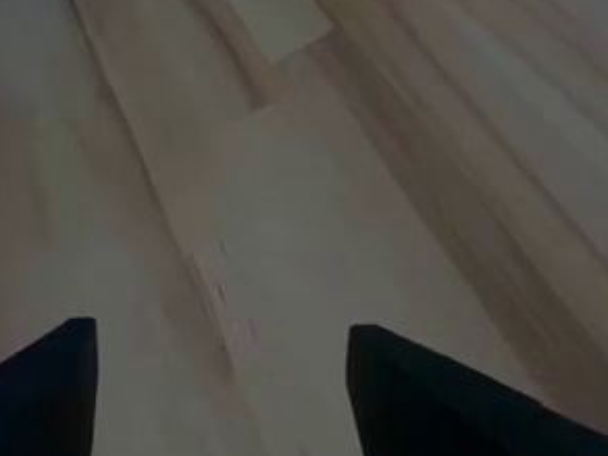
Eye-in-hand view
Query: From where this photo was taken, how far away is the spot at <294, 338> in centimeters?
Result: 32 centimetres.
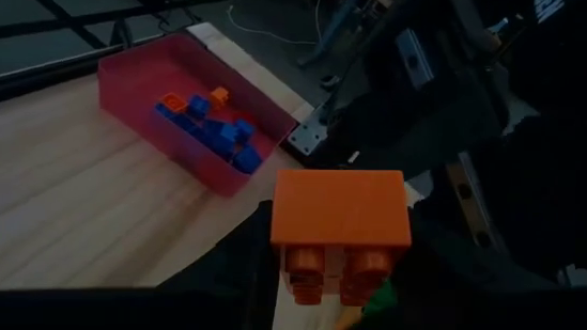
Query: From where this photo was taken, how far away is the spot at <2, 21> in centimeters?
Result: 158 centimetres.
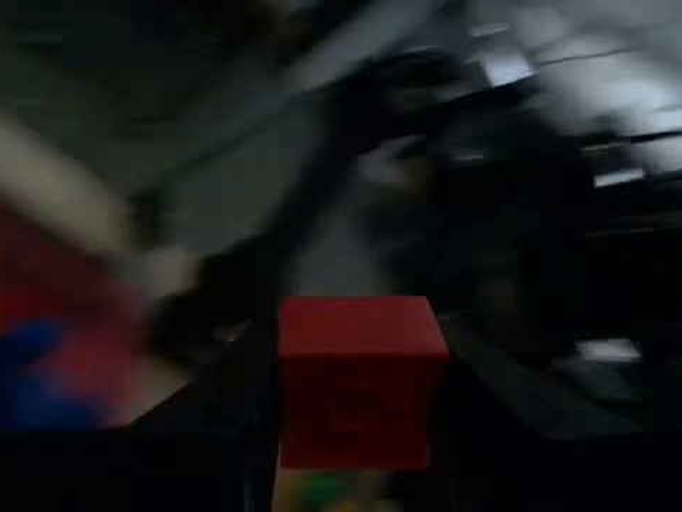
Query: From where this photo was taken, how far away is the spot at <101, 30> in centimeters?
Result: 239 centimetres.
